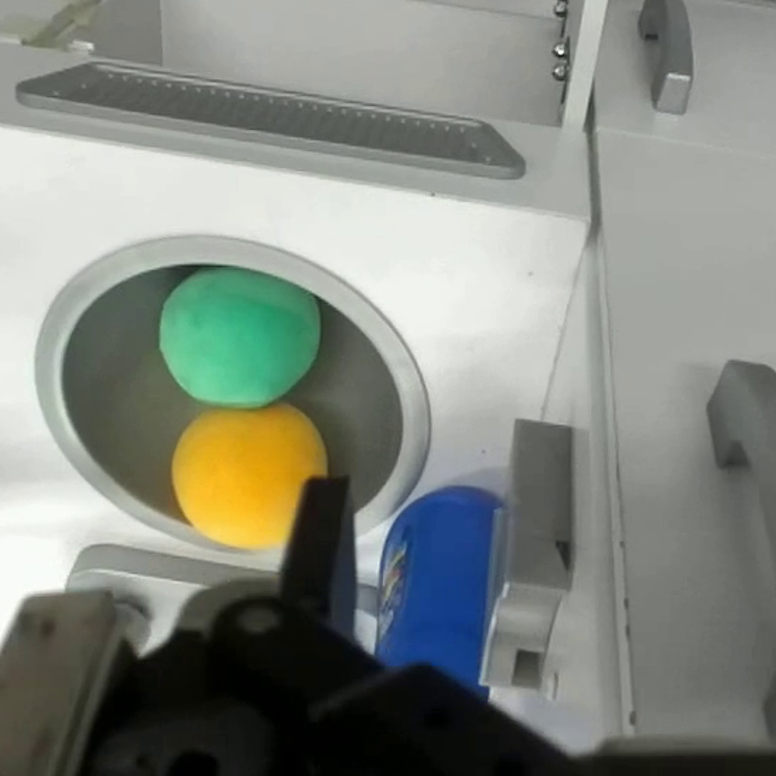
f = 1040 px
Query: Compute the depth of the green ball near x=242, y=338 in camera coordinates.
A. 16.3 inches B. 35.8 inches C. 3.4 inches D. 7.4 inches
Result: A
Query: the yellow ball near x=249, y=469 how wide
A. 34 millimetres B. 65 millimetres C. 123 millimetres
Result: B
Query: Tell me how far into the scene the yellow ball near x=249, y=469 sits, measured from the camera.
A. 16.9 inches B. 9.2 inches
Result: A
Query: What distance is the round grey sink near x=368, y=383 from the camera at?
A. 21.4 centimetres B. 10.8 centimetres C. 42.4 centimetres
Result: C
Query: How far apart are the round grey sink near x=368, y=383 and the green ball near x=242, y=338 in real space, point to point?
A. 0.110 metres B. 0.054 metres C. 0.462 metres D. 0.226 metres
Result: B
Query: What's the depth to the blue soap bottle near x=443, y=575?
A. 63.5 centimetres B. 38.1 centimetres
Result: B
